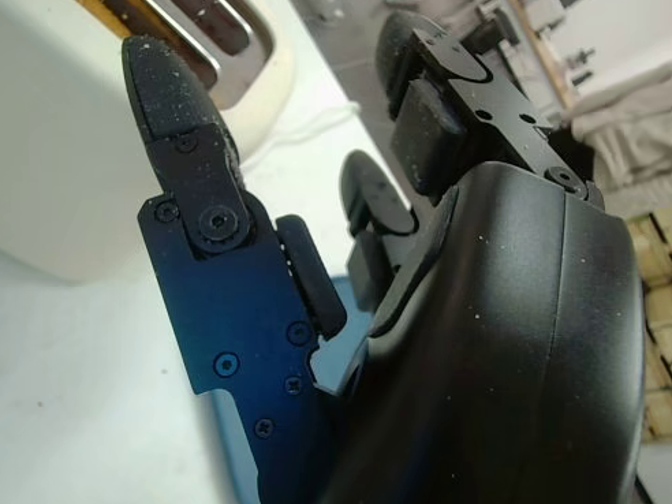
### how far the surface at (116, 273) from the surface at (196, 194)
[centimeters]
It's about 23.5cm.

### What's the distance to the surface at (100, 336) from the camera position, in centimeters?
Estimated at 25.6cm.

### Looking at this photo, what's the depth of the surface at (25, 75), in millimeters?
That's 144mm.

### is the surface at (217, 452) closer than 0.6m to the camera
Yes.

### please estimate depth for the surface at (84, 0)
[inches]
Approximately 6.5in.

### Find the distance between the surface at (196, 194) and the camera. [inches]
Roughly 3.0in.

